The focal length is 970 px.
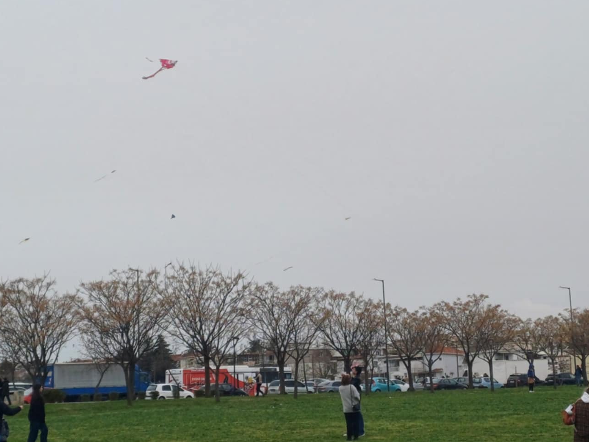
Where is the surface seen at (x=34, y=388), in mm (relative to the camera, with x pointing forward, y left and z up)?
(22525, 5973, -3870)

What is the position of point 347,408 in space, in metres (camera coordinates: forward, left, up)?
(21.23, -1.17, -4.13)

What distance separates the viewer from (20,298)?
6107cm

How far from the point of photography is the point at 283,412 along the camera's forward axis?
3560 cm

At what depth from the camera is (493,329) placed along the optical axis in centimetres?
7719

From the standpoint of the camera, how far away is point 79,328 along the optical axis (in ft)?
209

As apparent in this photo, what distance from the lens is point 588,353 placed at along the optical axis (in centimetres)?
7887

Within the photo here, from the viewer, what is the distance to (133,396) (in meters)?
64.7

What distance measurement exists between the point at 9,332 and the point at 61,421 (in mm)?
27233

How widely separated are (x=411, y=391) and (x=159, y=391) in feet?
56.7

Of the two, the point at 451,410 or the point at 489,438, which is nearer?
the point at 489,438

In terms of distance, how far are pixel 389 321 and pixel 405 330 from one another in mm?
1883

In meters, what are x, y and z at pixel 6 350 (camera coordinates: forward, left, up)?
(69.99, 20.57, -9.26)

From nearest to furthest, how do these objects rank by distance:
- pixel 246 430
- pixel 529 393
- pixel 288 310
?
pixel 246 430, pixel 529 393, pixel 288 310

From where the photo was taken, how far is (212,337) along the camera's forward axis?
5912 centimetres

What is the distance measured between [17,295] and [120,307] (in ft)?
22.4

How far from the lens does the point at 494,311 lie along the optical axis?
253ft

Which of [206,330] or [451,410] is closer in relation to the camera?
[451,410]

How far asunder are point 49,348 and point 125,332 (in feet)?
20.3

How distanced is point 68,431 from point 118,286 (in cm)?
3181

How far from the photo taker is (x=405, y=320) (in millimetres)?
78724

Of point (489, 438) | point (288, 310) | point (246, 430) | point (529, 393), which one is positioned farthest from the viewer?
point (288, 310)

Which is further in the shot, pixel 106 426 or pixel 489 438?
pixel 106 426
